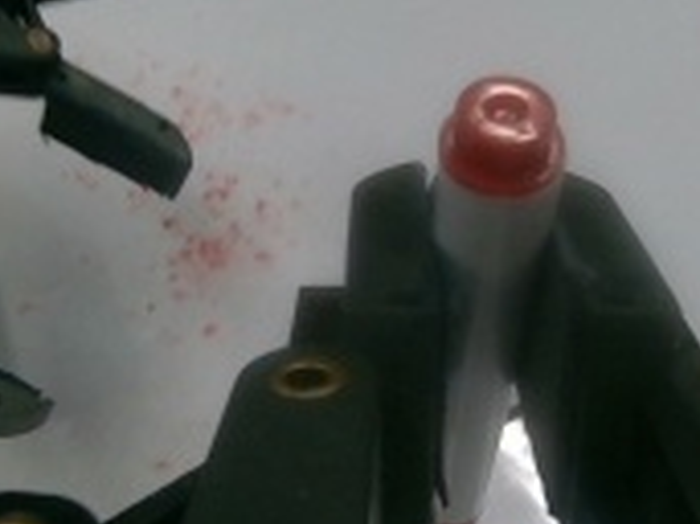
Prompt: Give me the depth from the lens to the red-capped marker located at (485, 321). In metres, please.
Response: It's about 0.094 metres away.

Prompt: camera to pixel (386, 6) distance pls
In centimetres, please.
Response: Depth: 38.9 centimetres.

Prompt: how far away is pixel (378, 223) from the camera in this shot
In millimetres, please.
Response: Its depth is about 93 millimetres.

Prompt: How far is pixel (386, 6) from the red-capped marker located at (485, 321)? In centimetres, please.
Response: Close to 31.9 centimetres.

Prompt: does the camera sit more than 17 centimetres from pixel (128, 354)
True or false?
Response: true

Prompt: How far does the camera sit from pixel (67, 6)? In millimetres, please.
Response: That's 397 millimetres.

